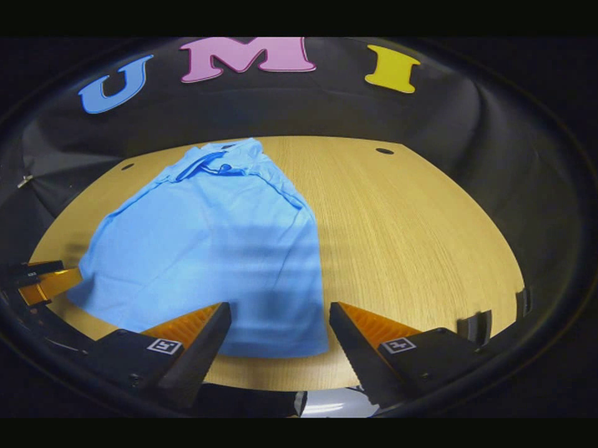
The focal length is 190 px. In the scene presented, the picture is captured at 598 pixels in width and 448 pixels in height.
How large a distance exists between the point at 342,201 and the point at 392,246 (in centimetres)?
12.1

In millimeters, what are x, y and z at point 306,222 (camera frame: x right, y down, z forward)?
(11, -3, 269)

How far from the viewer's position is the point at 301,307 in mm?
178

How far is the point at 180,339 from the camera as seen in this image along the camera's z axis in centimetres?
6.8

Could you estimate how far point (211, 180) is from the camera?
35.3cm

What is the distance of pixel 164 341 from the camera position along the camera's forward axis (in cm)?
5.7

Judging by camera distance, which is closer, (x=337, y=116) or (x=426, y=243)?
(x=426, y=243)

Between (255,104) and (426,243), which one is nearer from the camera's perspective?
(426,243)

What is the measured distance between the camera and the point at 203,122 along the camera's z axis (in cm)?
50.9

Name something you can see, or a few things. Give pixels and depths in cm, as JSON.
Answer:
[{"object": "light blue shirt", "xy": [215, 249], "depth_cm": 22.6}]

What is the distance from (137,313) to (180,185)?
0.31 meters

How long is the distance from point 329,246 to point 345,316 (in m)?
0.13

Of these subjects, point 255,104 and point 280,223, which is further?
point 255,104

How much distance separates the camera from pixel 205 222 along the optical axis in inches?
10.35

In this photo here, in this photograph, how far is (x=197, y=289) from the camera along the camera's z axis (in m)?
0.18

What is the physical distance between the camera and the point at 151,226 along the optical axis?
24.7cm

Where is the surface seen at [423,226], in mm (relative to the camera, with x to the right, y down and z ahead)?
(224, -1, 275)

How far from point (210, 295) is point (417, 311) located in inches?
9.83
